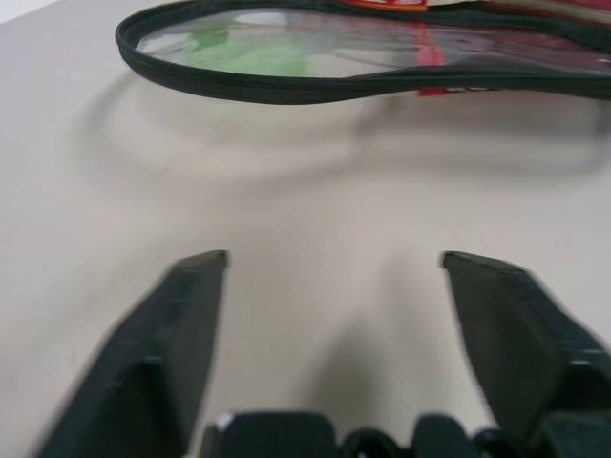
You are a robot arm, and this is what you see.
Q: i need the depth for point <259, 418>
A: 2.3 inches
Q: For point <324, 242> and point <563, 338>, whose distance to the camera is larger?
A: point <324, 242>
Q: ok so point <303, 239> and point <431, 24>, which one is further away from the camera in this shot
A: point <431, 24>
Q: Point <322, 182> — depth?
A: 7.0 inches
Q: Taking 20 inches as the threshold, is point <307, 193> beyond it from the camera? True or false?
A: false
